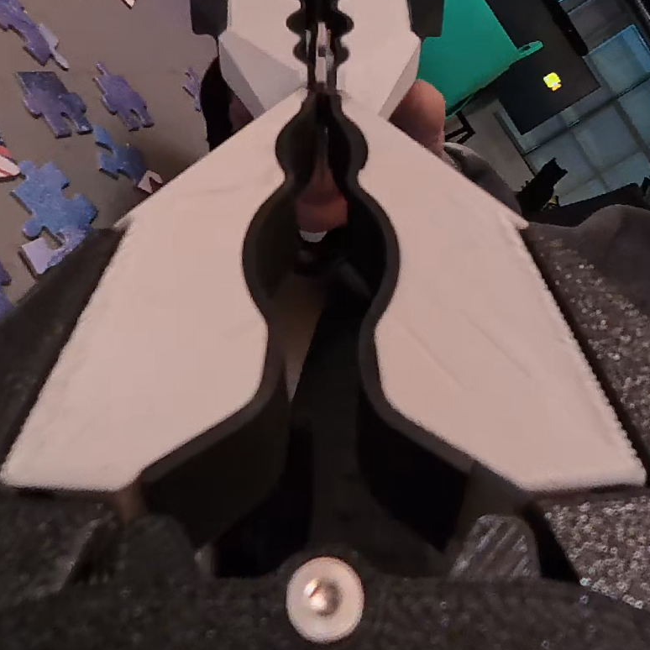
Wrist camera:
Operator: Work out how far point (x=17, y=31) is from the camera's viewpoint. Measure in centimeters.
Robot: 27.2 cm
Operator: Measure point (x=331, y=77) to point (x=301, y=486), straight line. Measure in centimeters.
Robot: 16.4 cm
Operator: Depth check: is point (x=442, y=200) in front of point (x=331, y=77) from the camera's point of view?
Robot: yes
